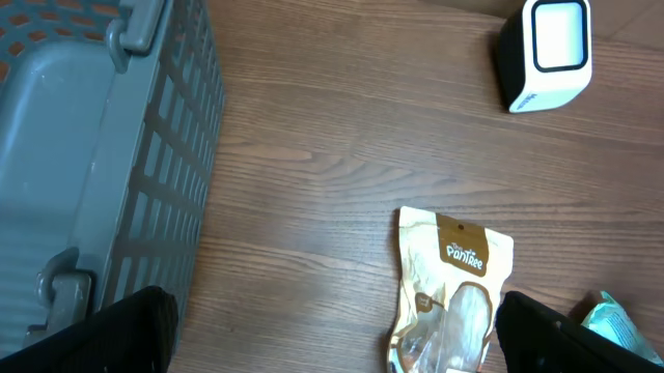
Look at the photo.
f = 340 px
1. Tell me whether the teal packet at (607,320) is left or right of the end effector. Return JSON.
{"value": "right"}
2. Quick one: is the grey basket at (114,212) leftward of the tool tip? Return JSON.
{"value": true}
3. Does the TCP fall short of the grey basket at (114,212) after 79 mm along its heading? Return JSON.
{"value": false}
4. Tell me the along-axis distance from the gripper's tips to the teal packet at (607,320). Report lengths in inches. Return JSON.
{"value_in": 8.1}
